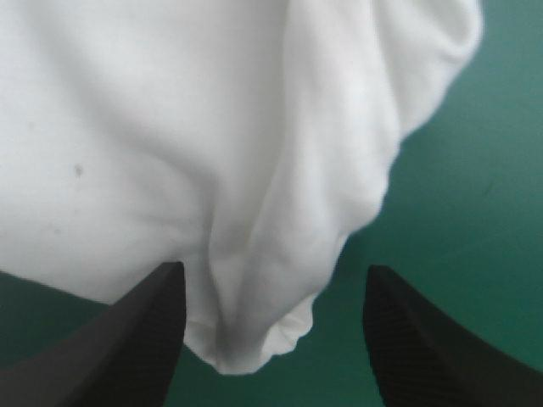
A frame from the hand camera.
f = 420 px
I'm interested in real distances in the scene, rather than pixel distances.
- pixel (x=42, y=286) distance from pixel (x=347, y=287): 9.9 centimeters
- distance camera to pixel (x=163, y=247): 13.0 centimeters
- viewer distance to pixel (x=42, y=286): 13.7 centimeters
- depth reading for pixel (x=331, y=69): 9.9 centimeters
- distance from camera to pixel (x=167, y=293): 10.3 centimeters
